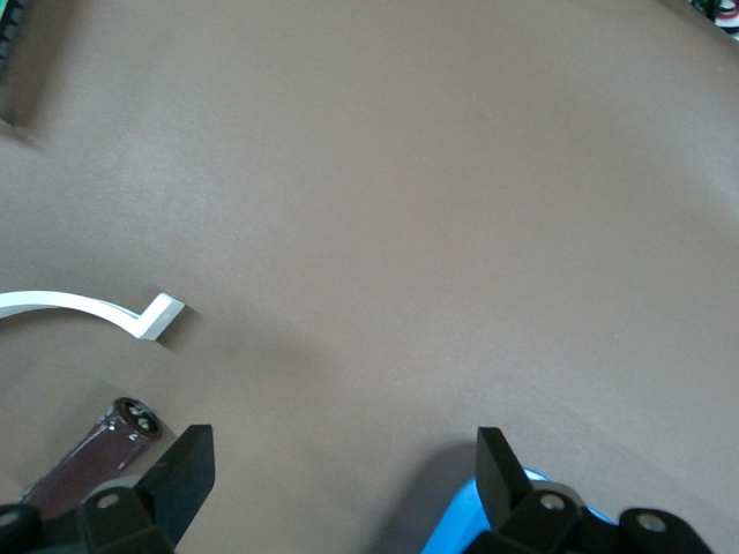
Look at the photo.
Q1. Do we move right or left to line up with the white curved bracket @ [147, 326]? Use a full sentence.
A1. To line up with the white curved bracket @ [147, 326], the gripper must shift left.

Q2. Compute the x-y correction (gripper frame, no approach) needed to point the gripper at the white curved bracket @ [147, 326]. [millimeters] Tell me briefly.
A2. It's 102 mm left and 35 mm up.

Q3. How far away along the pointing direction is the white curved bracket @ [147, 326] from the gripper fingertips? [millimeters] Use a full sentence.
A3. The along-axis distance from the fingertips to the white curved bracket @ [147, 326] works out to 60 mm.

